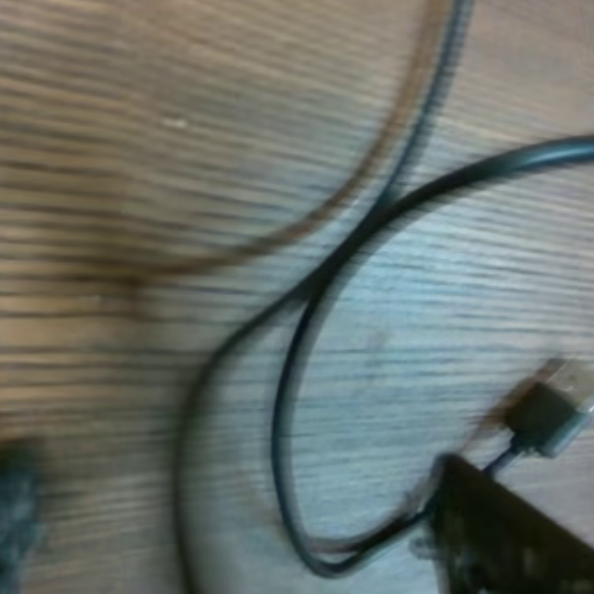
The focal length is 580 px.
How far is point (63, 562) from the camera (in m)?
0.105
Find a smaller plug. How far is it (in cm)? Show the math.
Pixel: (550, 414)
Endpoints: (529, 387), (578, 430)
Apparent size = sqrt((578 - 529)^2 + (430 - 387)^2) = 65 px
True size: about 1.7 cm
Distance from the camera = focal length * true size / apparent size = 580 * 1.7 / 65 = 15.2 cm
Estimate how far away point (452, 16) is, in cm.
12.3
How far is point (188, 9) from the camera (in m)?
0.096
